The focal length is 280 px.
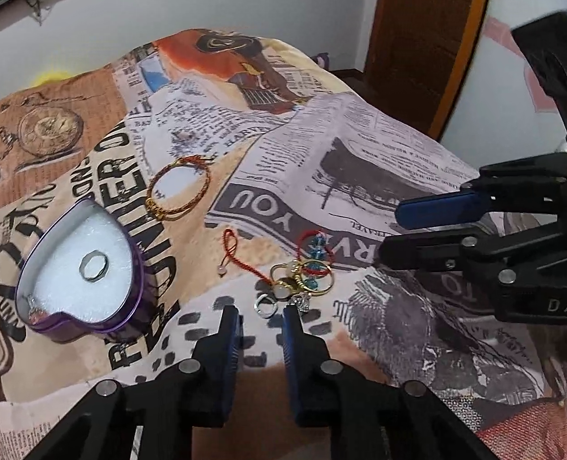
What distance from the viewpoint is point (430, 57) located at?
1.35 metres

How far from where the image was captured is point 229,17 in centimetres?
110.9

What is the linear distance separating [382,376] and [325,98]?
343 millimetres

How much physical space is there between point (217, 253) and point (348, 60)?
226.8 centimetres

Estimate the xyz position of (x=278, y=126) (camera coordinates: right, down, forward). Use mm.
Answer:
(-4, -99, 252)

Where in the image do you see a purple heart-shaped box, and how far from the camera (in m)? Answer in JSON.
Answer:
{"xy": [82, 270], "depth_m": 0.141}

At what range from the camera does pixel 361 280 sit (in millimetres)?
141

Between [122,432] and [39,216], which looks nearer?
[122,432]

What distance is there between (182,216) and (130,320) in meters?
0.09

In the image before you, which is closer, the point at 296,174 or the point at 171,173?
the point at 296,174

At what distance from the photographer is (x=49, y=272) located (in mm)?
137

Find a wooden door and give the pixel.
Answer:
(427, 24)

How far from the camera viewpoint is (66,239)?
15.2cm

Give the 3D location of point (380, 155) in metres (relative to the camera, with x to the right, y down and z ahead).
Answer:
(0.099, -0.075, 0.260)

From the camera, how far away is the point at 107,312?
0.402 ft

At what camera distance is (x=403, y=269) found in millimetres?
131

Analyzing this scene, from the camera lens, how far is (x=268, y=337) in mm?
118

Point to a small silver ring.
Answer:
(267, 305)

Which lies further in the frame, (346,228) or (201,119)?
(201,119)

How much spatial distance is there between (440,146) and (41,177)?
0.56m
